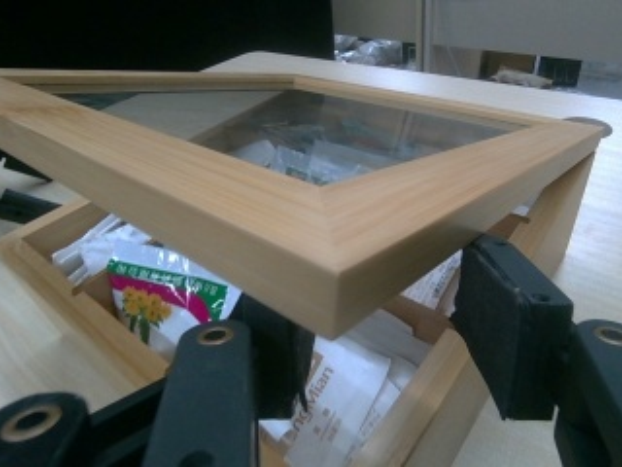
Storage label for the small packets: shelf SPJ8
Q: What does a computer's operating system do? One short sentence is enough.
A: It manages the computer's hardware and lets other programs run.
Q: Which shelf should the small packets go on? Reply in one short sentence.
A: The small packets should go on shelf SPJ8.
Q: How far is the point at x=568, y=287 located from the lid near x=259, y=207, in millimeters?
A: 234 millimetres
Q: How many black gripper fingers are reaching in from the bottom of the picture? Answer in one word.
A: Two
Q: I want the one farther from the camera, the lid near x=259, y=207 or the point at x=615, y=53.
A: The point at x=615, y=53
Q: Say which is more distant from the camera: the point at x=589, y=399 or the point at x=549, y=74.
A: The point at x=549, y=74
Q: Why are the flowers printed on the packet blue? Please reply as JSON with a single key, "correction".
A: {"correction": "The flowers printed on the packet are yellow, not blue."}
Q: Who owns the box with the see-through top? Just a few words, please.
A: Can't tell from the photo
Q: I'd like the distance from the camera to the point at x=366, y=374. Measure in millimeters.
A: 174 millimetres
